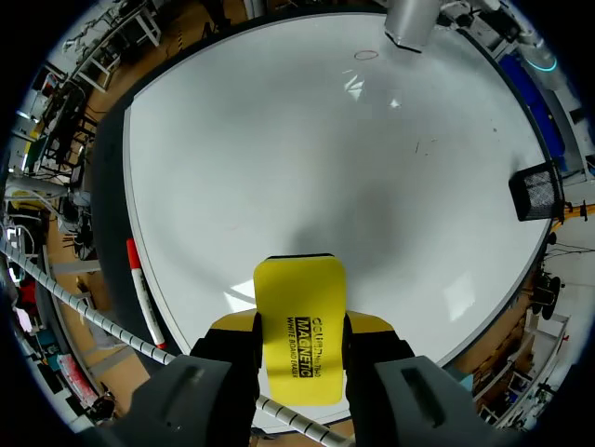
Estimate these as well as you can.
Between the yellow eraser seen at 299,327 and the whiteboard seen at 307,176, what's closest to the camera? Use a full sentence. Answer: For the yellow eraser seen at 299,327 versus the whiteboard seen at 307,176, closer to the camera is the yellow eraser.
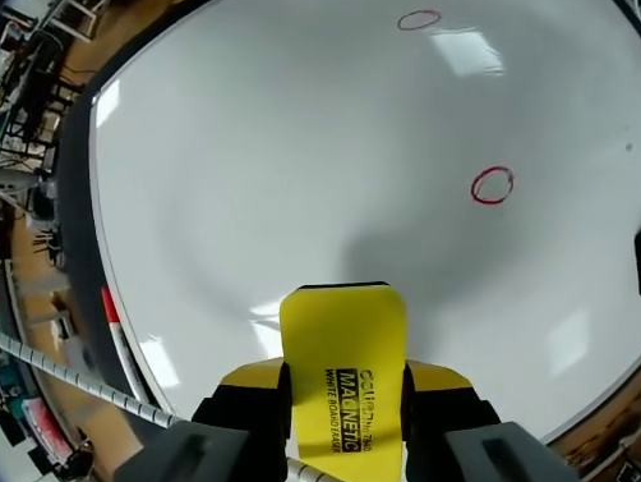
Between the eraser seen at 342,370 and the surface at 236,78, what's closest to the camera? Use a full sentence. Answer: For the eraser seen at 342,370 versus the surface at 236,78, closer to the camera is the eraser seen at 342,370.
